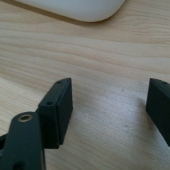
The spot at pixel <30, 71> — depth?
About 0.128m from the camera.
please estimate depth for the spot at pixel <124, 146>
It's 0.095m away.
Estimate the camera's range to the white bin at pixel <78, 8>.
The depth is 0.132m.
depth of the spot at pixel <51, 130>
About 0.071m from the camera.
Need depth of the spot at pixel <42, 85> from the camera.
Looks like 0.121m.
What distance separates the spot at pixel <74, 101> from the camera?
Maybe 0.112m.
Work out how far the spot at pixel <163, 71> is from the camera's viewpoint.
The spot at pixel <163, 71> sits about 0.120m away.
Please estimate how far the white bin at pixel <78, 8> lies from the spot at pixel <119, 92>.
I'd say 0.079m.
